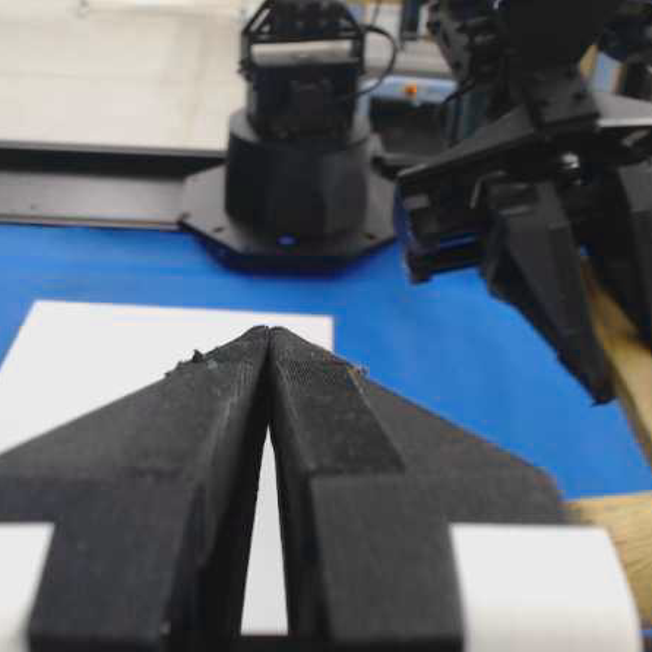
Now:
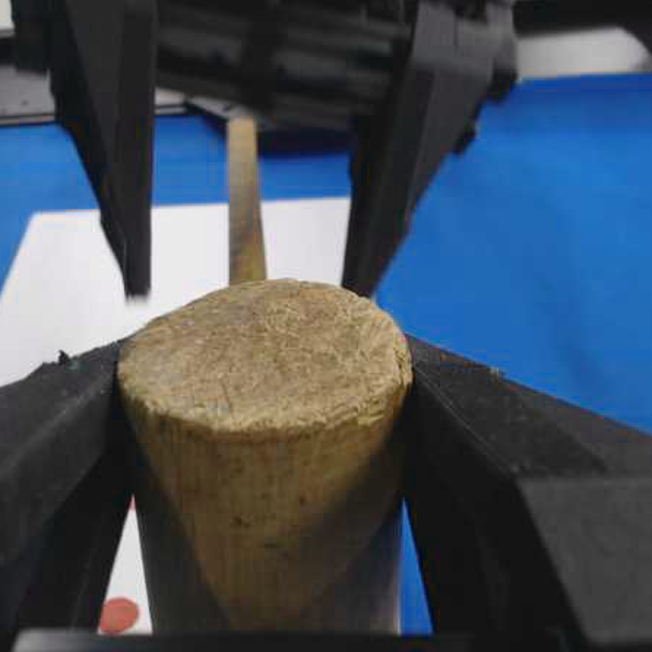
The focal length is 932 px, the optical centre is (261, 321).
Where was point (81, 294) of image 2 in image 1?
[73, 373]
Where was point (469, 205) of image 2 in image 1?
[423, 330]
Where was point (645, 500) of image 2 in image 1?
on the gripper
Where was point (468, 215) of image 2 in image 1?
[421, 339]
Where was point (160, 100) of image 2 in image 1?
[159, 217]
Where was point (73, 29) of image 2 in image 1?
moved
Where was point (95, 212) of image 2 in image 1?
[91, 305]
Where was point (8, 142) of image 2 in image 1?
[15, 238]
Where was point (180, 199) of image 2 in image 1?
[168, 301]
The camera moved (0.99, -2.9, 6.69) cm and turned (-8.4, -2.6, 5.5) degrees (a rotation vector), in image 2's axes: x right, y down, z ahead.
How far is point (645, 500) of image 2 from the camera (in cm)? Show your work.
In image 1: it moves with the camera, so can't triangulate
Depth: about 9.0 cm
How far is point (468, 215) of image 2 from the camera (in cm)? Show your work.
In image 1: (421, 339)
Lens distortion: small
Without the rotation = (421, 339) rotated by (8.4, 2.6, -5.5) degrees = (461, 184)
Shift in y = 184 - 215 = -31 px
Pixels from centre = 184 - 321 = -137 px
Depth = (focal length * move down - pixels from centre * move ahead) / shift = (932 * (-2.9) - (-137) * 6.69) / (-31) = (-2702.8 - (-916.53)) / (-31) = -1786.27 / (-31) = 57.6 cm
